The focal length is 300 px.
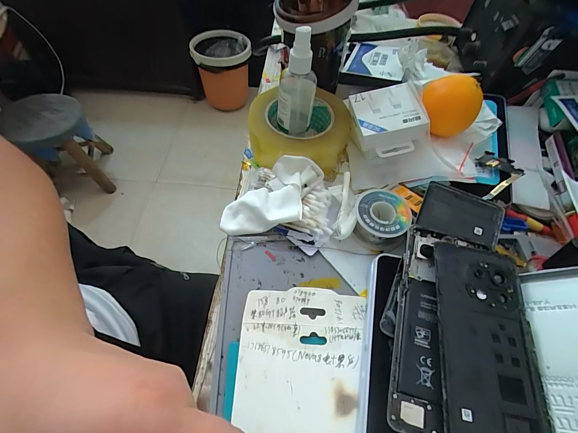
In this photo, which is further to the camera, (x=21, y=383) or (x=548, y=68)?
(x=548, y=68)

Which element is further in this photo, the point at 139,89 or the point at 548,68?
the point at 139,89

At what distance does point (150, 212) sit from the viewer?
3.863ft

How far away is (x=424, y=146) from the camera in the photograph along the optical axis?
35.2 centimetres

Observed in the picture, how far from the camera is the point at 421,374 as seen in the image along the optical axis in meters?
0.216

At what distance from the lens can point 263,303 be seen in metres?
0.258

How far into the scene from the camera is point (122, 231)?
118.7 centimetres

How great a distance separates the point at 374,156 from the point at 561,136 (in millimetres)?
232

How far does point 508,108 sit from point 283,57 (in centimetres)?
30.6

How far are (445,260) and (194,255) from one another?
99.3cm

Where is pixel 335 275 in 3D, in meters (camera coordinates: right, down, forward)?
(0.044, 0.057, 0.286)

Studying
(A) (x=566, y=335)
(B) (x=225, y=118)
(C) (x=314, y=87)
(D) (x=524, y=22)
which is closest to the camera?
(A) (x=566, y=335)

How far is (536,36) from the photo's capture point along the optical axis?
34.7 centimetres

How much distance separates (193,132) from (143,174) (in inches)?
12.68

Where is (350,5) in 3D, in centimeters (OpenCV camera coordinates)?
(6.9, -23.6, 33.4)

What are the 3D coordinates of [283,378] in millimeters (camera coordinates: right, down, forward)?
(-4, 124, 229)

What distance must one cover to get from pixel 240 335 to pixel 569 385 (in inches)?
9.44

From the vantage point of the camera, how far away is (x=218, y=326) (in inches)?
10.21

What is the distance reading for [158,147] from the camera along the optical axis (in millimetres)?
1453

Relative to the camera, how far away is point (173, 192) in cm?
122.0

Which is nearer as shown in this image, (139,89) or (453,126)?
(453,126)

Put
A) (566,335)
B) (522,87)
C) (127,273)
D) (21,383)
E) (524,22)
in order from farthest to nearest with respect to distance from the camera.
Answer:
(127,273) > (522,87) > (524,22) > (566,335) > (21,383)

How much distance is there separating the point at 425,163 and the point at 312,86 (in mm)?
151
